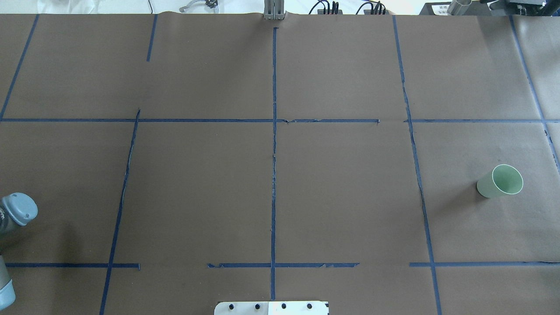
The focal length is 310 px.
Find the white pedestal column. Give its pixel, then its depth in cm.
(248, 307), 70.8 cm
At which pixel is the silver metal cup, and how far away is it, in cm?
(456, 7), 107.5 cm
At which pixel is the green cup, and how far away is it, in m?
(505, 179), 0.797 m
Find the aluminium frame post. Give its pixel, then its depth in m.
(273, 9), 0.991 m
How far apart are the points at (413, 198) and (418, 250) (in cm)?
13.3
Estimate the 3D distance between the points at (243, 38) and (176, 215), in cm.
60.1
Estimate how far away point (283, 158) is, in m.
0.86
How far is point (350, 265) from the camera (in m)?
0.76
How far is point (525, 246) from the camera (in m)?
0.78
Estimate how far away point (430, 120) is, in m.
0.90
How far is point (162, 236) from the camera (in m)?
0.78
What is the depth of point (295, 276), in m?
0.74
